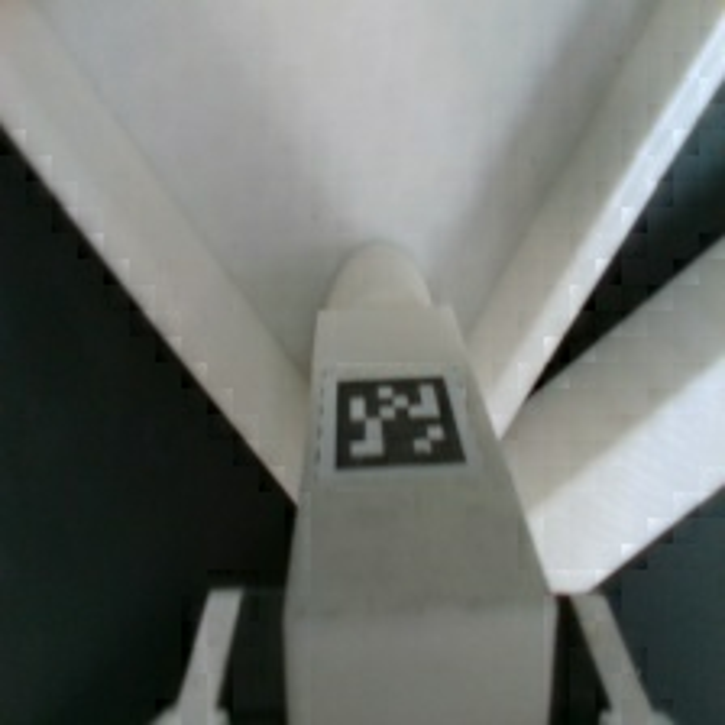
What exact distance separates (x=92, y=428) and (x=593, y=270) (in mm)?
139

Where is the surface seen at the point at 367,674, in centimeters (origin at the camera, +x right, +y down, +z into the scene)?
(0.0, 2.1, 6.1)

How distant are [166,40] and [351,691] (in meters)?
0.107

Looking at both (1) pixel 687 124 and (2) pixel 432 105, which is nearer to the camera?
(1) pixel 687 124

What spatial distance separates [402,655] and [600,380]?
101 millimetres

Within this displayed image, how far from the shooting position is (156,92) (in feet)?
0.431

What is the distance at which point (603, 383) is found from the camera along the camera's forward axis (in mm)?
140

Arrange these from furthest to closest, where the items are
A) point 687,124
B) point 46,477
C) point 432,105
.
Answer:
point 46,477 > point 432,105 > point 687,124

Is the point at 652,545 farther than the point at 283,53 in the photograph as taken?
Yes

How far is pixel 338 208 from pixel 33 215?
0.271 ft

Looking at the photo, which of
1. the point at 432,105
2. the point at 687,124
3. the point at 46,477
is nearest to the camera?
the point at 687,124

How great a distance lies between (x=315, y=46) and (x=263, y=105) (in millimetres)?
16

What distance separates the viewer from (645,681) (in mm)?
177

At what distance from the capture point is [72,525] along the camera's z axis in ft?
0.520

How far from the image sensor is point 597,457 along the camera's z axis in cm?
12.8

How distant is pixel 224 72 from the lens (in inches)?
5.16

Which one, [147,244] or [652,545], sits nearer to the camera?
[147,244]

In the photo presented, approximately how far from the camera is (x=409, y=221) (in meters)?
0.140

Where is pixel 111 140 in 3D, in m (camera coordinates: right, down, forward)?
(-0.063, -0.030, 0.126)

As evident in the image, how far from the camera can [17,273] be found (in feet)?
0.466

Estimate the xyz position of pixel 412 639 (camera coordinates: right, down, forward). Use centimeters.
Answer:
(0.5, 1.9, 6.1)

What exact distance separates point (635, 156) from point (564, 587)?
0.063 metres

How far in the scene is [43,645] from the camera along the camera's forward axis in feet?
0.548
